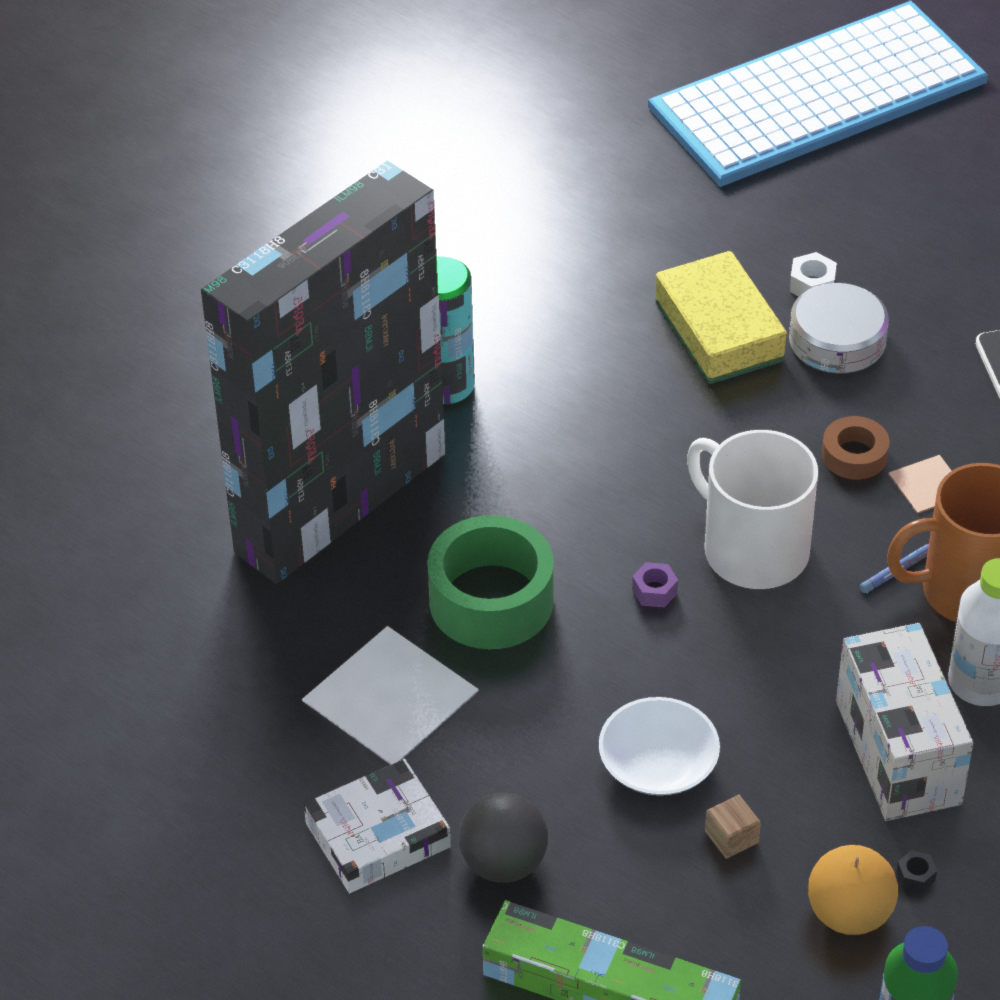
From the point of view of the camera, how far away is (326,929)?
6.960ft

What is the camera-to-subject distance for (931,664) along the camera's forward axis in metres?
2.178

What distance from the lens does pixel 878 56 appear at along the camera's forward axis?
2757mm

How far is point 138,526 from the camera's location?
2.390 metres

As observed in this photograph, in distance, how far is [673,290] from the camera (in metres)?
2.518

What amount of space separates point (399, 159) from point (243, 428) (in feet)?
1.794

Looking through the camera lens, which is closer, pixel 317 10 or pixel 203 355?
pixel 203 355

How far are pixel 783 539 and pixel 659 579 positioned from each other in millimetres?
112

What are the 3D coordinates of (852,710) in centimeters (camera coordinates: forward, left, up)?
(221.2, -27.2, -16.2)

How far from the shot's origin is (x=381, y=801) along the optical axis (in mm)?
2165

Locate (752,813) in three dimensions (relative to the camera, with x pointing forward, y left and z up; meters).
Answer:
(2.150, -0.189, -0.235)

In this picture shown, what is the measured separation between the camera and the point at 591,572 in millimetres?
2350

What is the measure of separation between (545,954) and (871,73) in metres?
1.053

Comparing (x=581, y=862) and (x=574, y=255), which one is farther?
(x=574, y=255)

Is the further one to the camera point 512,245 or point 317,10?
point 317,10

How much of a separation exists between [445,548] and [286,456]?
15.3cm

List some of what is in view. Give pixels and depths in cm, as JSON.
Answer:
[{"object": "keyboard", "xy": [816, 92], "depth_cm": 272.7}, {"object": "mug", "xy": [756, 531], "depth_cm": 228.3}]

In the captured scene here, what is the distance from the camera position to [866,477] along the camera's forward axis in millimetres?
2414
